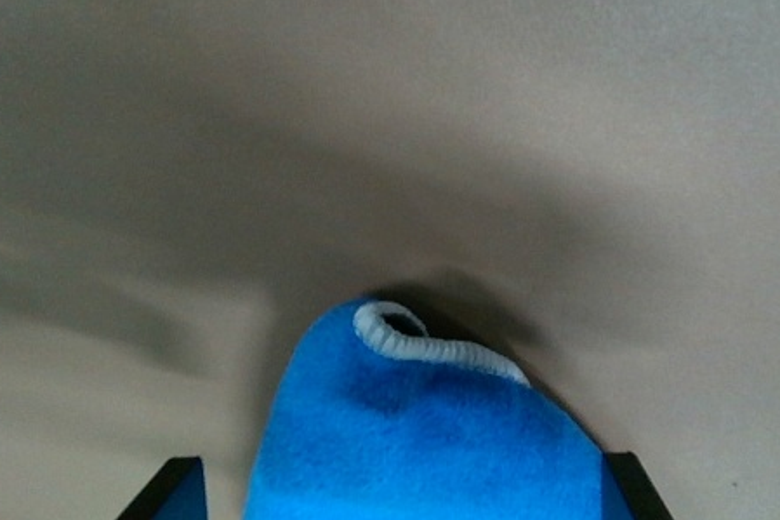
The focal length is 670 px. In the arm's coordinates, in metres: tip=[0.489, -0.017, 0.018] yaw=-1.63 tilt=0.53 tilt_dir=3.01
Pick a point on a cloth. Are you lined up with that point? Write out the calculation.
Cloth: pixel (414, 493)
Going straight down, the gripper lands at: (406, 463)
Error right in the image ≈ 0.004 m
Error up in the image ≈ 0.007 m (as if seen from straight overhead; perspective puts the point's pixel below the landing spot)
Image right, in the arm's axes = (cos(yaw), sin(yaw)) = (cos(-1.63), sin(-1.63)) = (-0.059, -0.998)
Image up, in the arm's axes = (-sin(yaw), cos(yaw)) = (0.998, -0.059)
Move = error right * image right + error up * image up = 0.004 * (-0.059, -0.998) + 0.007 * (0.998, -0.059) = (0.007, -0.004) m
Target = tip + move = (0.489, -0.017) + (0.007, -0.004) = (0.496, -0.021) m
Length of the move = sqrt(0.007^2 + (-0.004)^2) = 0.008 m
Lined up (within 0.02 m)? 0.008 < 0.02, so yes
